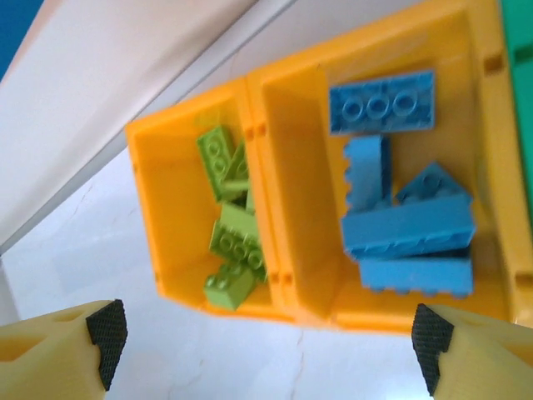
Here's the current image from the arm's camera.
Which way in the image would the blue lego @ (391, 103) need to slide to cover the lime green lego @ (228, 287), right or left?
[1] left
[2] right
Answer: 1
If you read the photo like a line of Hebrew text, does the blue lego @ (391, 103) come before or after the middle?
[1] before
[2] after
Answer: 1
